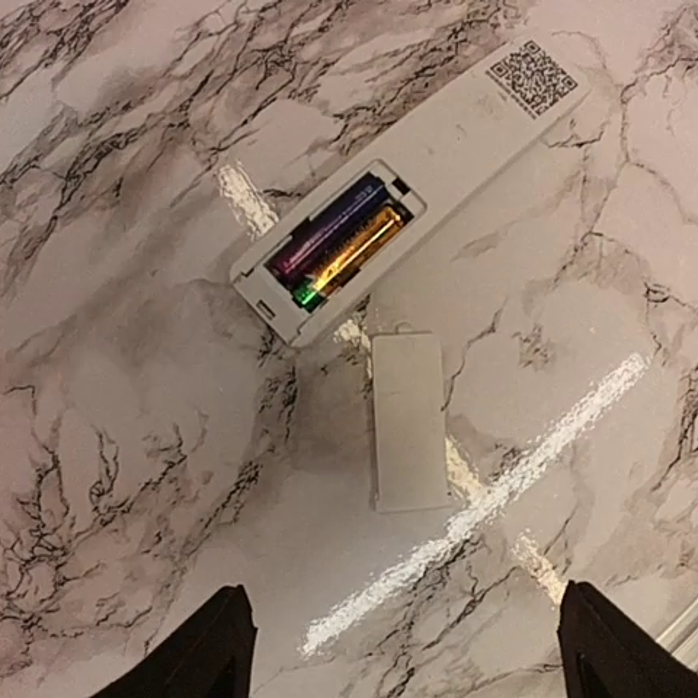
What is the Euclidean distance from the gripper fingertips to the QR label? Report lengths in millimetres. -> 175
